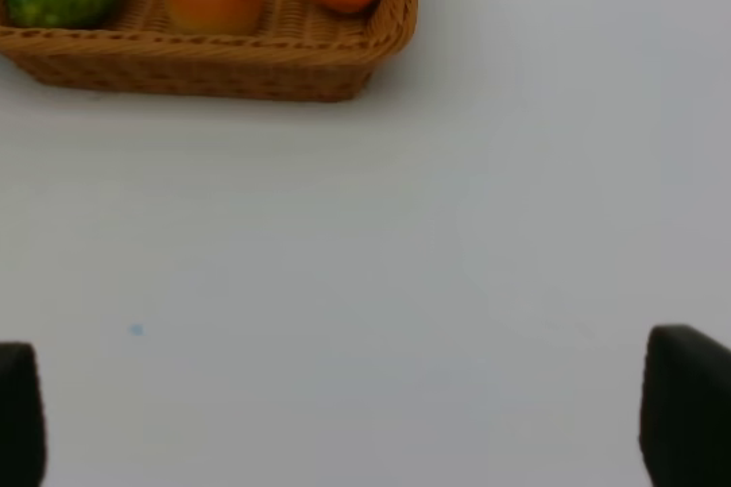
teleop check: sideways distance from claw to the tan basket at pixel <196, 69>? 8 cm to the left
Distance from the jaw tips to the tan basket at pixel <196, 69> along the approach axis? roughly 41 cm
